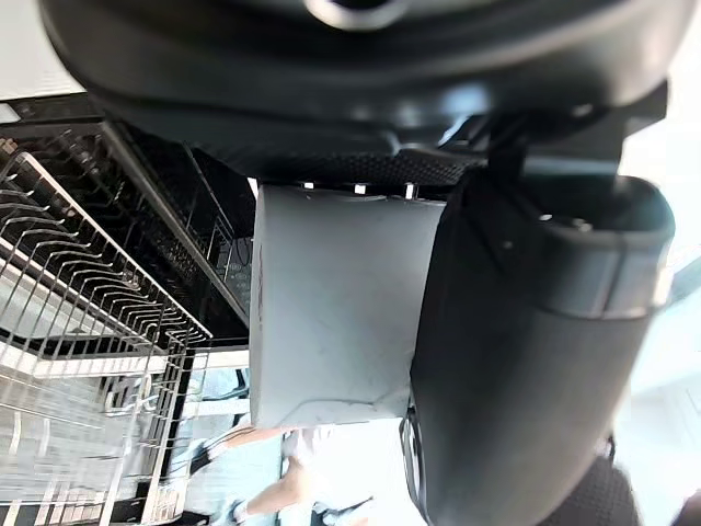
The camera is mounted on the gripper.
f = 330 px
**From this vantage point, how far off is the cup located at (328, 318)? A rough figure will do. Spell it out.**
eighty-two millimetres

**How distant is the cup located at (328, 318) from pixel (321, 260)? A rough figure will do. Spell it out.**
fifteen millimetres

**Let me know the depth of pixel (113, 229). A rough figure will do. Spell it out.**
three hundred eighty-five millimetres

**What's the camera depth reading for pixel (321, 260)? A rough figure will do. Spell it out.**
eighty-two millimetres

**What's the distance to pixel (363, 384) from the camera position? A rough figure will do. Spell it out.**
eighty-four millimetres

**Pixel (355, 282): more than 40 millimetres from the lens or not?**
yep

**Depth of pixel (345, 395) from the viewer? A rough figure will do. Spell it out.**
eighty-four millimetres

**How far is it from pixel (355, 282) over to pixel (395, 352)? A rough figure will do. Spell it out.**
twenty-one millimetres

